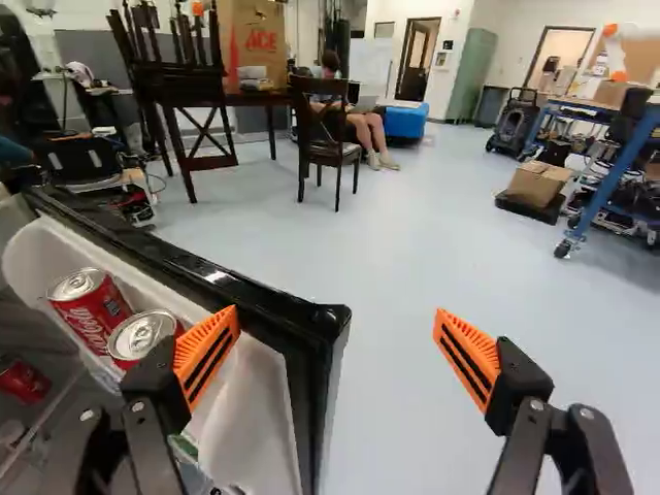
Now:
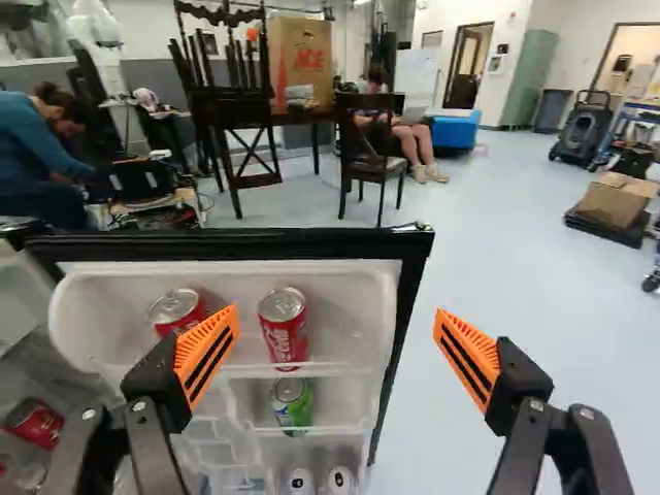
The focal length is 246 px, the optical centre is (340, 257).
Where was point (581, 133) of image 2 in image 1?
[512, 127]
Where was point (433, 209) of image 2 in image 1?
[386, 195]
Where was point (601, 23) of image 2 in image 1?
[533, 25]
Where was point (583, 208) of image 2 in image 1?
[510, 192]
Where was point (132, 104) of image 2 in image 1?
[70, 78]
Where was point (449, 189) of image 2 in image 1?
[400, 176]
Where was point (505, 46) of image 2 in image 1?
[450, 43]
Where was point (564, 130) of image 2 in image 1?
[499, 124]
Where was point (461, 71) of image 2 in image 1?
[411, 64]
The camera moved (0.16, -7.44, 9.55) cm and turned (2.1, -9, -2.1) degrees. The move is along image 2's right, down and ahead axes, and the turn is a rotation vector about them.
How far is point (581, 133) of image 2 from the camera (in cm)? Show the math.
In image 1: (512, 127)
Lens distortion: too large to triangulate
Estimated depth: about 331.4 cm
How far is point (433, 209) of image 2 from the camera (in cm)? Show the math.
In image 1: (386, 195)
Lens distortion: small
Without the rotation = (386, 195) rotated by (-2.1, 9, 2.1) degrees = (429, 205)
Disparity in x = 429 - 433 = -4 px, too small to triangulate
Estimated depth: about 219.9 cm
